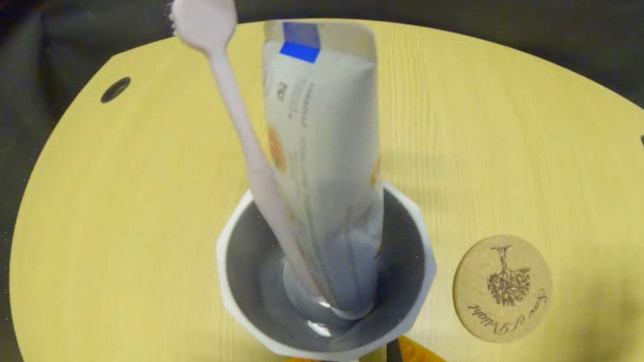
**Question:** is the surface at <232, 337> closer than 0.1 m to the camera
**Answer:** No

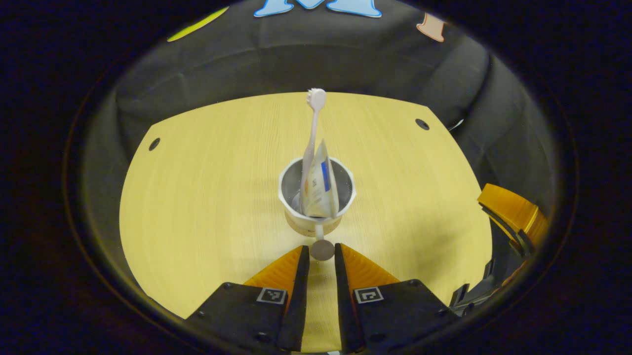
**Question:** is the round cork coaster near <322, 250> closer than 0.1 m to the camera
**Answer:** No

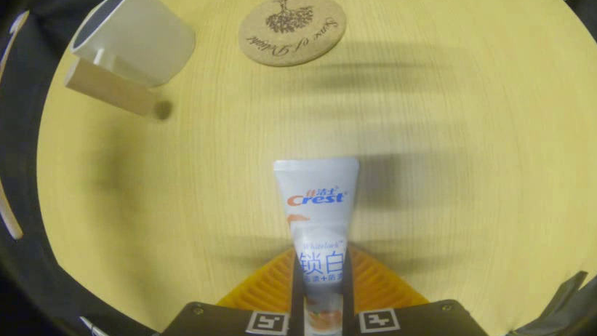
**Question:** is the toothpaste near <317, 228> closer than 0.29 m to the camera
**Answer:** Yes

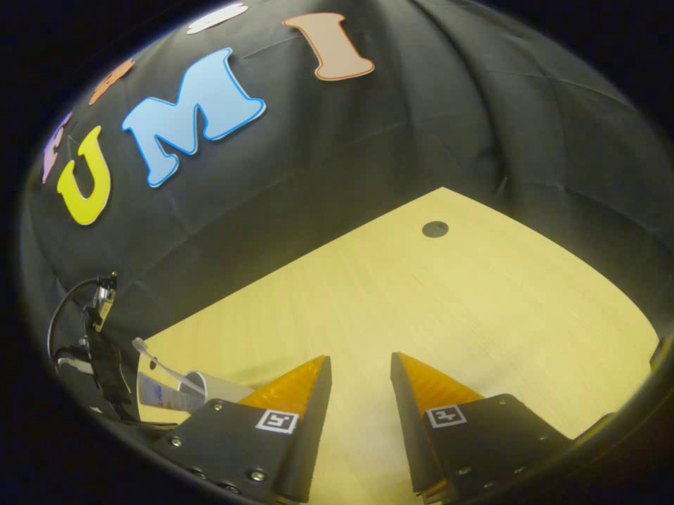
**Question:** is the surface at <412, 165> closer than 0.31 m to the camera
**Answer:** No

